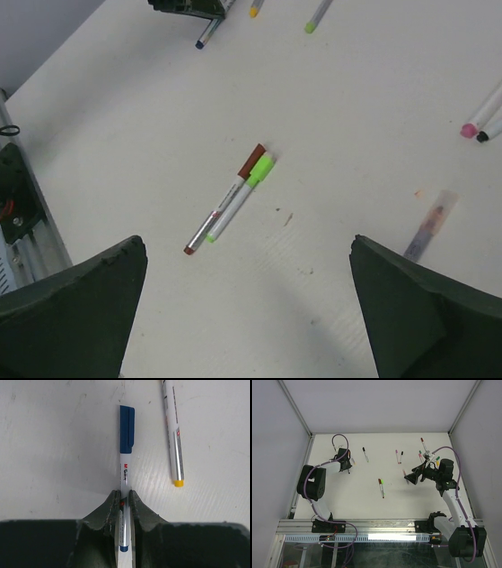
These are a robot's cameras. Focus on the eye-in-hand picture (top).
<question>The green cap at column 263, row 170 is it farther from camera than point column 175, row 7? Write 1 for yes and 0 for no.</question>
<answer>0</answer>
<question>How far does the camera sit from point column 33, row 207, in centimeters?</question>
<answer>50.4 cm.</answer>
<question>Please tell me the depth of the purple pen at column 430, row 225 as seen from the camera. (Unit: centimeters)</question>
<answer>28.7 cm.</answer>
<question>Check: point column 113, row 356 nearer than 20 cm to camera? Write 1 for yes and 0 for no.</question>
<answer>1</answer>
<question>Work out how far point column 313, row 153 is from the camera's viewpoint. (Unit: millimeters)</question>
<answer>362 mm.</answer>
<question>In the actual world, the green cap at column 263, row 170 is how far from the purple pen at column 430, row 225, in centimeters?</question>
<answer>16.5 cm.</answer>
